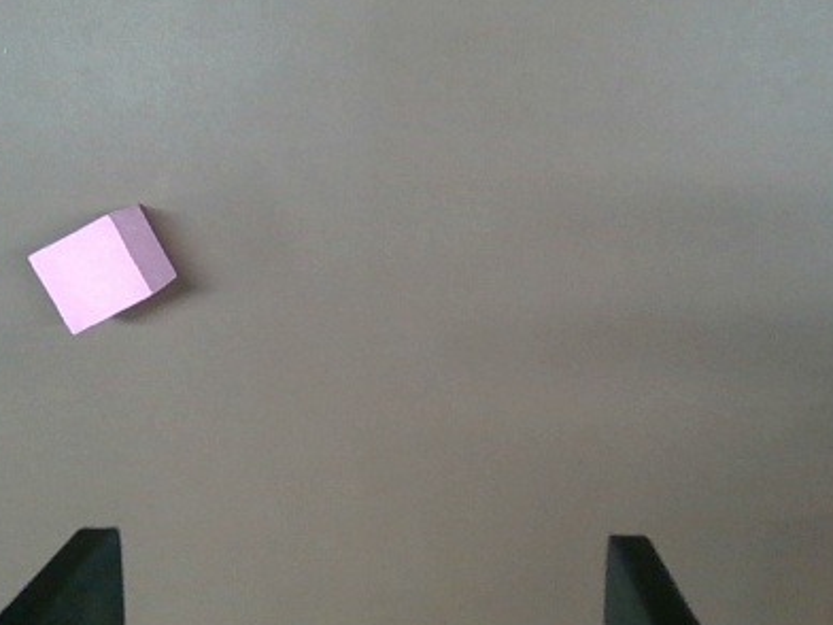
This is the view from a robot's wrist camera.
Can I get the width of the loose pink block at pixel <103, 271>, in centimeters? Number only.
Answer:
8.1
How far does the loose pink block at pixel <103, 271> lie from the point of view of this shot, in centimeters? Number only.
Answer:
53.4
